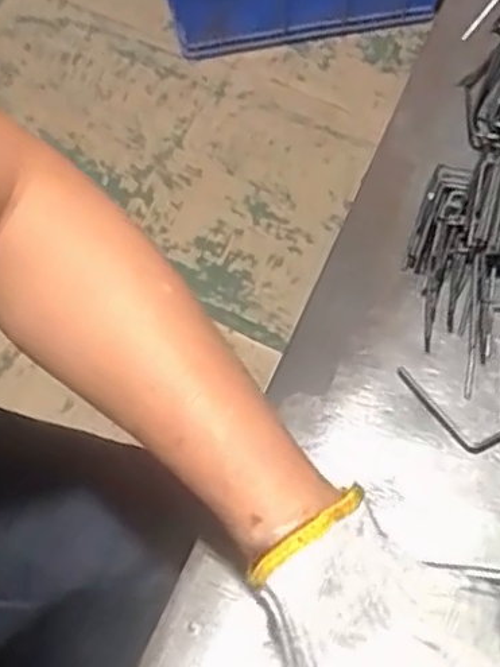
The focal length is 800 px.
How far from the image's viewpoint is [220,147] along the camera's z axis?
1.422 m

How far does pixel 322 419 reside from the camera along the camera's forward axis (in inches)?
16.35

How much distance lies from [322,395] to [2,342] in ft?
3.096

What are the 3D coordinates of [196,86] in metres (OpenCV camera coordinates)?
(-0.100, -0.462, 1.479)

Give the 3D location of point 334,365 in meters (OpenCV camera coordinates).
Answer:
(0.046, 0.017, 0.430)

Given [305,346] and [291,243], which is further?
[291,243]

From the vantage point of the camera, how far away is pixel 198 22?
1.454 metres

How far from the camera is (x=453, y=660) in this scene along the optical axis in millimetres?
278

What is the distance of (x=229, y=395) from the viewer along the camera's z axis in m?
0.318

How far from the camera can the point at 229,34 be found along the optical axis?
1473mm

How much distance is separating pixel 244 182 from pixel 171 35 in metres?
0.378

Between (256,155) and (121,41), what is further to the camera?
(121,41)

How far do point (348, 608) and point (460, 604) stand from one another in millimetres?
45

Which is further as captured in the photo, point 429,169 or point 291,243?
point 291,243

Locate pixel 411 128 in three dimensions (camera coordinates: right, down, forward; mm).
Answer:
(106, -135, 515)

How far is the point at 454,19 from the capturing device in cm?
53.3

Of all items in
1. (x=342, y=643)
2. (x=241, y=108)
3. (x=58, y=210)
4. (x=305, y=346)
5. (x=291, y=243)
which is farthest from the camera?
(x=241, y=108)

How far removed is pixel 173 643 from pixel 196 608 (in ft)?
0.057

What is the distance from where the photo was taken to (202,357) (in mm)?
322

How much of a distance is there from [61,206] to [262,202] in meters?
1.052

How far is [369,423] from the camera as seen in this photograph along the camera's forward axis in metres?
0.412

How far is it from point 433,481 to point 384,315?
0.318 ft

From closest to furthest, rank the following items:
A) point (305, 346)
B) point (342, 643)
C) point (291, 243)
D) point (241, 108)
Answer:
1. point (342, 643)
2. point (305, 346)
3. point (291, 243)
4. point (241, 108)
